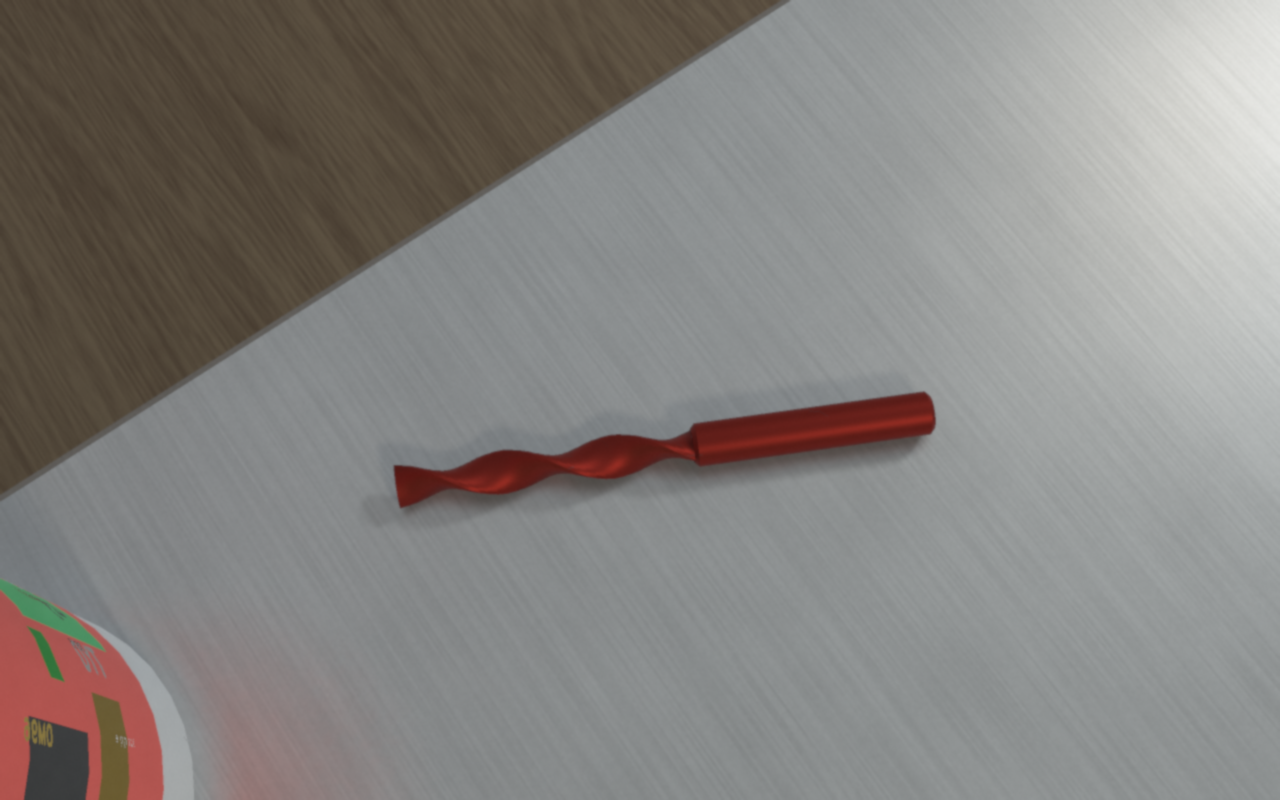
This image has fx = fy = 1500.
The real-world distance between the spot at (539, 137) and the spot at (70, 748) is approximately 0.885 metres.
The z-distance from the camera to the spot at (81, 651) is 0.200 metres.
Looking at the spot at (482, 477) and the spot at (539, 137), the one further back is the spot at (539, 137).
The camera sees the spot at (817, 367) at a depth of 0.249 metres.
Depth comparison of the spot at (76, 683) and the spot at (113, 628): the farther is the spot at (113, 628).
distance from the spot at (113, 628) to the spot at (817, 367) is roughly 0.121 metres
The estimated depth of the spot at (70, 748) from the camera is 0.181 metres.
